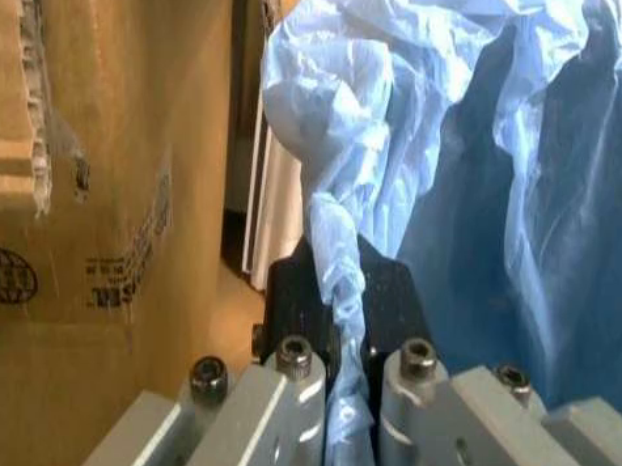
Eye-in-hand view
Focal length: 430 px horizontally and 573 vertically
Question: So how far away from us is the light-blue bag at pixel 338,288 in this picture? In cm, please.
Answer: 10.2 centimeters.

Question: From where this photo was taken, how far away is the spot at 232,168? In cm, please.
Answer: 64.4 centimeters.

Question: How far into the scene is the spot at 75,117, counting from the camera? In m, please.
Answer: 0.152 meters.

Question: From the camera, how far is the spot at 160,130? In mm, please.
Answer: 217 millimeters.

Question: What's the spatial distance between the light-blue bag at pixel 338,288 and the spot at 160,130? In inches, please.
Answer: 5.9 inches.

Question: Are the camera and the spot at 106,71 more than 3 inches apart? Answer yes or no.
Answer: Yes.

